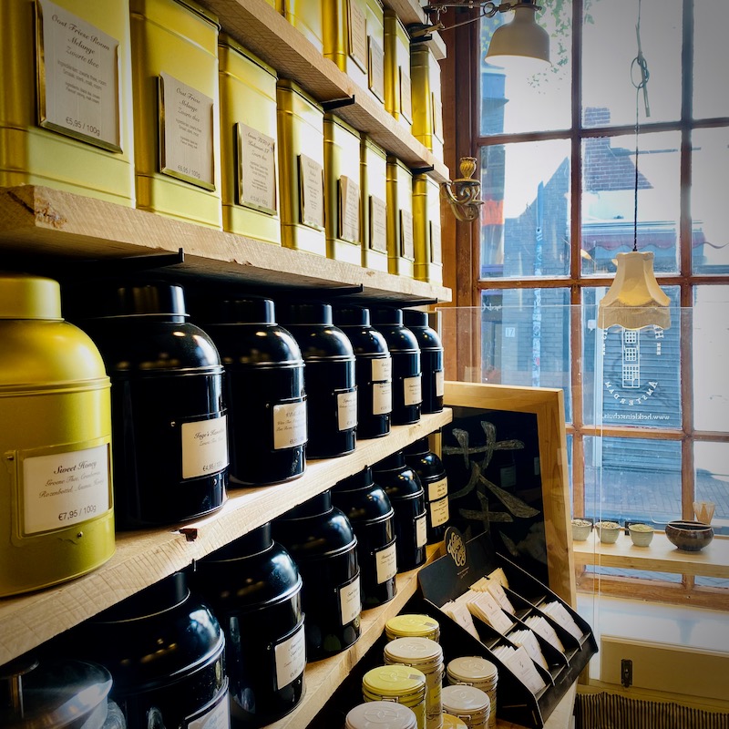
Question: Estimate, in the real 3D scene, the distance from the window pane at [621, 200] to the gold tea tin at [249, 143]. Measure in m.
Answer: 2.17

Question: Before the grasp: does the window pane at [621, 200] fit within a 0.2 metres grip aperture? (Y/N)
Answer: N.

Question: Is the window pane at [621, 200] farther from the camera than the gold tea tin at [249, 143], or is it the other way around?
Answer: window pane

